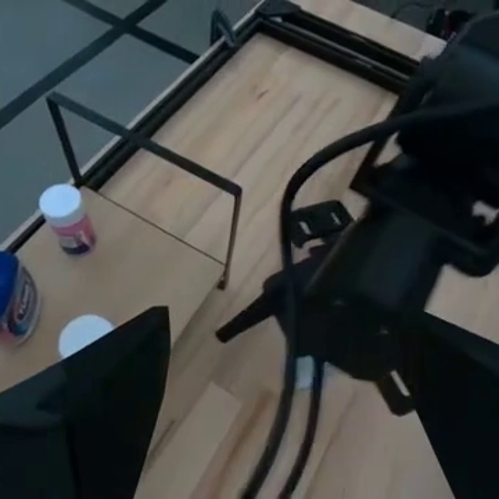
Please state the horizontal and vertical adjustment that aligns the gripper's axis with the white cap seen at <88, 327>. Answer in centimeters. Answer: Left: 14.6 cm, down: 13.0 cm
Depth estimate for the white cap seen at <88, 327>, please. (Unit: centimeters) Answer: 37.3 cm
